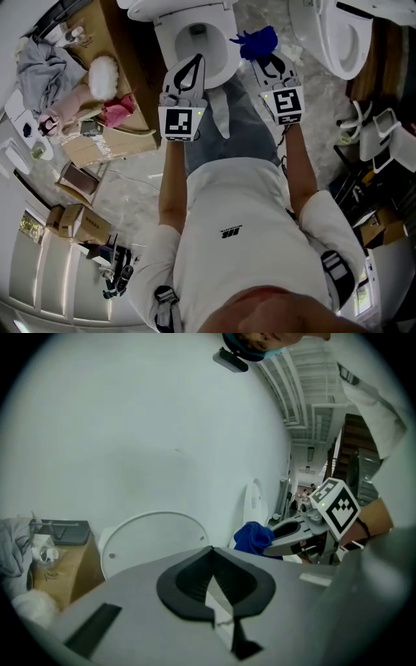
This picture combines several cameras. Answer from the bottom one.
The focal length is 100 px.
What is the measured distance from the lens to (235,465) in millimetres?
745

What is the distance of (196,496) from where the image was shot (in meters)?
0.58

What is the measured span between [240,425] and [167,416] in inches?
23.81

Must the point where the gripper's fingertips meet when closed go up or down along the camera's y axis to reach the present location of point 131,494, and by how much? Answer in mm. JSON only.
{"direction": "up", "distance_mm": 71}

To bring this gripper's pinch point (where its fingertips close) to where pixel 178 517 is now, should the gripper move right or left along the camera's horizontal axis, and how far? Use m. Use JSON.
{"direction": "left", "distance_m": 0.096}

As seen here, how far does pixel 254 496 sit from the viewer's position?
3.033ft

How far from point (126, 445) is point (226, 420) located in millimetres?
642

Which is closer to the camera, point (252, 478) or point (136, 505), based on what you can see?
point (136, 505)

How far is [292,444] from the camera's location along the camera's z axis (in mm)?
2201

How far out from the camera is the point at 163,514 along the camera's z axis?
0.820ft

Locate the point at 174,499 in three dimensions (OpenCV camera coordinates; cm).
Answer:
(-17.9, 0.2, 49.5)

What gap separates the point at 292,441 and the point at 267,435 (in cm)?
241.4

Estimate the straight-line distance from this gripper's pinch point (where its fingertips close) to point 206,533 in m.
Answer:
0.26

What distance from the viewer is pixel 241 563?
6.9 cm

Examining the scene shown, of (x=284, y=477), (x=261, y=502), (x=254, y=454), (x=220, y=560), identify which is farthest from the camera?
(x=284, y=477)

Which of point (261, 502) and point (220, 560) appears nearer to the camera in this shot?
point (220, 560)

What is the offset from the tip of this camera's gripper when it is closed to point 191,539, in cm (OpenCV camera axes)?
(-7.0, 8.5, 20.5)

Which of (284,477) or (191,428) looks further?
(284,477)

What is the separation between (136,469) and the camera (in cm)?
35.6

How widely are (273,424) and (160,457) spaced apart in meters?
1.75

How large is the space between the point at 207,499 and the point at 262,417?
1216mm

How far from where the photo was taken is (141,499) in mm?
392

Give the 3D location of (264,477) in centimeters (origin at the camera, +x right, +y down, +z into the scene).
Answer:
(72.8, -28.4, 116.5)

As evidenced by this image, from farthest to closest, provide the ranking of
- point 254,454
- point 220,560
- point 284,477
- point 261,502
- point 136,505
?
point 284,477 → point 261,502 → point 254,454 → point 136,505 → point 220,560

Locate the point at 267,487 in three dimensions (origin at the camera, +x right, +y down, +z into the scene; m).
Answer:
(0.871, -0.177, 1.317)

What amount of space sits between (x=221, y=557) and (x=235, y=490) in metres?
0.77

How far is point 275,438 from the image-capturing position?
1240mm
